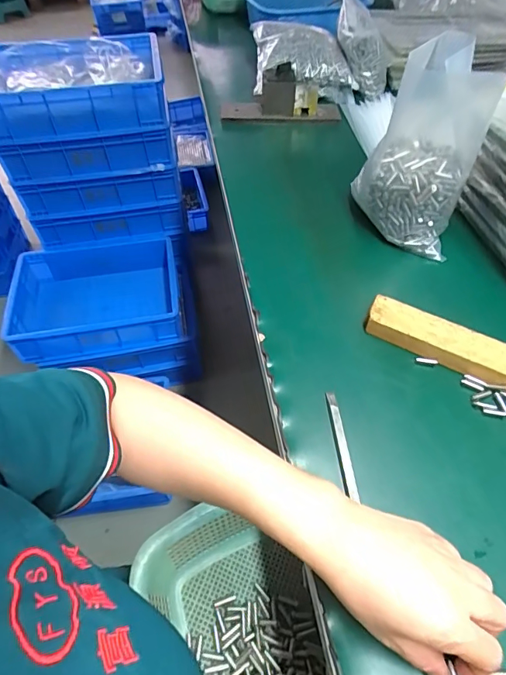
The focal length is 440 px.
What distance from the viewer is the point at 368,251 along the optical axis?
568 mm

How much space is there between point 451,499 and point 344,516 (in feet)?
0.451

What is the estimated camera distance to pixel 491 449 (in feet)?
1.296

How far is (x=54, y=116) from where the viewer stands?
94.4 centimetres

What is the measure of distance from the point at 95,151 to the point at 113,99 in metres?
0.134

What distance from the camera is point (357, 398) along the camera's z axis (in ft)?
1.388

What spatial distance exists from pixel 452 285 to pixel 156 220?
873mm

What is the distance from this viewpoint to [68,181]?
1063 millimetres

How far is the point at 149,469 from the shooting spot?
0.324 meters

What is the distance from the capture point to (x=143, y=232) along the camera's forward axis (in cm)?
121.1

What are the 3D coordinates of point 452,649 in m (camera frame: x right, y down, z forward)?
(0.114, 0.177, 0.255)

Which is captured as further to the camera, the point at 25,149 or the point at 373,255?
the point at 25,149

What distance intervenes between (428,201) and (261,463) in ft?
1.197

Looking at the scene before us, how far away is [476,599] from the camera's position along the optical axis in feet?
0.903

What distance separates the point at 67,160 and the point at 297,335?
0.854 meters

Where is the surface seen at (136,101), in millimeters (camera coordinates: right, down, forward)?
(-256, -522, 944)

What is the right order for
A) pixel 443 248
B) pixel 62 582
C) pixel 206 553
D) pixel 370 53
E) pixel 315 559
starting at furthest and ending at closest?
1. pixel 370 53
2. pixel 443 248
3. pixel 206 553
4. pixel 315 559
5. pixel 62 582

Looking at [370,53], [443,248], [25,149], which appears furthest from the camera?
[25,149]

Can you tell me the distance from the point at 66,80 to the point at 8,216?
66.2 centimetres

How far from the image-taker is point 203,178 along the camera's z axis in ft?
5.824

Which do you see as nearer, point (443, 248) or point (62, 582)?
point (62, 582)

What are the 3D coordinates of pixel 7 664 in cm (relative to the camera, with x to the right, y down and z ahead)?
(-9.2, 12.2, 17.3)
